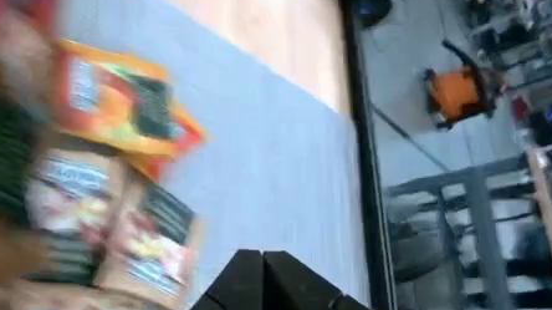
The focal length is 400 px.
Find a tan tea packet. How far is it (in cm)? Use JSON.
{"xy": [76, 183], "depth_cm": 21.0}
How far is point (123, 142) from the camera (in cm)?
22.6
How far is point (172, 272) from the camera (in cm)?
24.5
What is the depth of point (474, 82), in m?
3.398
